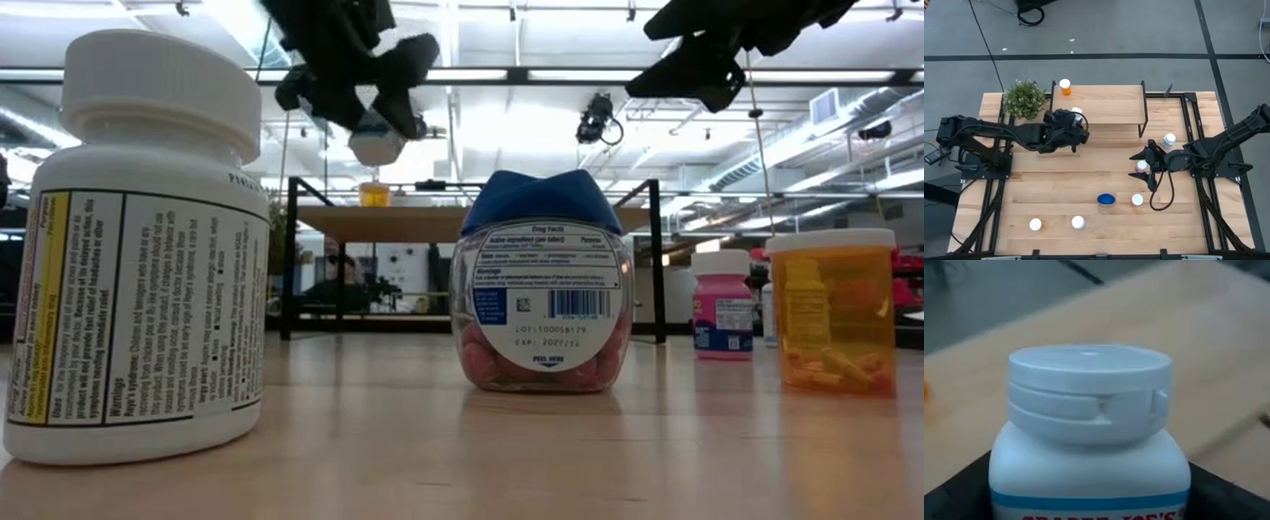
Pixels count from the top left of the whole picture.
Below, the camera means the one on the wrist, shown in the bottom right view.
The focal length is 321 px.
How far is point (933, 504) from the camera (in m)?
0.065
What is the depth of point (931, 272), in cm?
251.0
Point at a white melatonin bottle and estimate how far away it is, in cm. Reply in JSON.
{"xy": [1090, 464], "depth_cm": 6.5}
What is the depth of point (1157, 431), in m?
0.071
